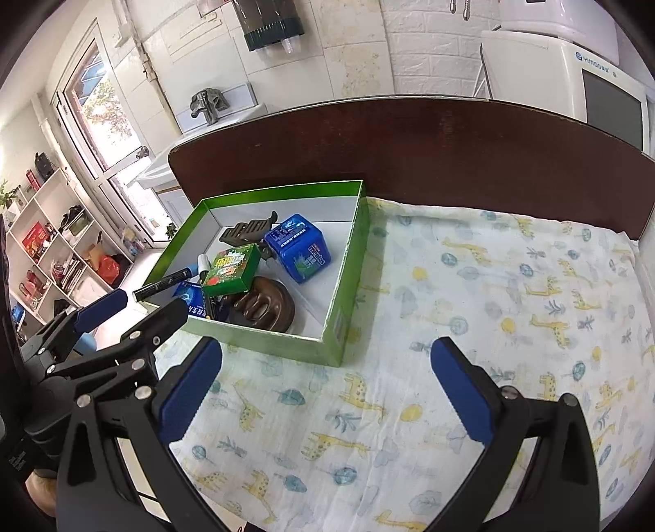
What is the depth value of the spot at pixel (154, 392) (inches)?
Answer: Depth: 2.4 inches.
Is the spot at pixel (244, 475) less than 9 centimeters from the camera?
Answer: nope
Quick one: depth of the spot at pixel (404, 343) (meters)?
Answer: It's roughly 0.215 meters from the lens.
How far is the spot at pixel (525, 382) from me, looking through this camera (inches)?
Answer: Its depth is about 6.1 inches.
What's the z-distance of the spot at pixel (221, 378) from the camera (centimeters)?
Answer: Somewhere near 22.9 centimeters.
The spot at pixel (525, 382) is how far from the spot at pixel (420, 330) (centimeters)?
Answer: It's about 12.0 centimeters.
